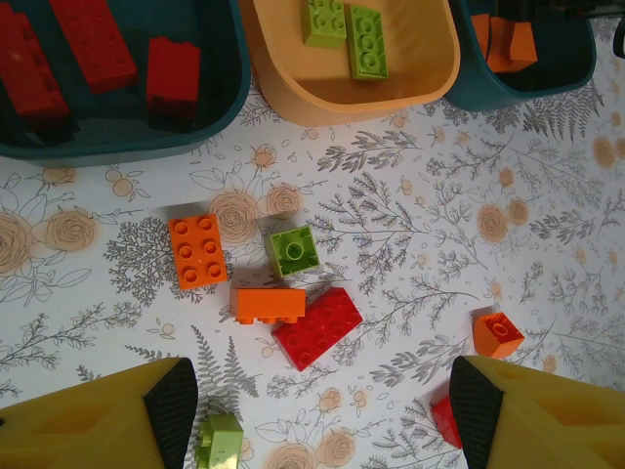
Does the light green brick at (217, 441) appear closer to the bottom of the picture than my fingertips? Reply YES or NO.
YES.
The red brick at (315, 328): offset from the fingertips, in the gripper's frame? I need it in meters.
0.002 meters to the left, 0.113 meters down, 0.154 meters forward.
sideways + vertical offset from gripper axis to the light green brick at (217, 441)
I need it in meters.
0.064 meters to the left, 0.147 meters down.
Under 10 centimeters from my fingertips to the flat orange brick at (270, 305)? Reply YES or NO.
NO.
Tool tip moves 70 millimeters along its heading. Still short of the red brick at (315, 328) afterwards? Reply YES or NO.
YES.
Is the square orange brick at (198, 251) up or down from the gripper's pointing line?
Down.
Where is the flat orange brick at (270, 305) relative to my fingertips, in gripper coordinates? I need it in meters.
0.033 meters to the left, 0.084 meters down, 0.142 meters forward.
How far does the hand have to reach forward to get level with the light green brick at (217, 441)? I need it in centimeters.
About 8.7 centimeters.
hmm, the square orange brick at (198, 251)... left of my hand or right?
Left.
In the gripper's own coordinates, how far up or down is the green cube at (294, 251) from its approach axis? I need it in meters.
0.063 meters down.
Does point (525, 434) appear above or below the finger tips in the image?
Below.
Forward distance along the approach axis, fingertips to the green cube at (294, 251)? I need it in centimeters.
About 18.1 centimeters.
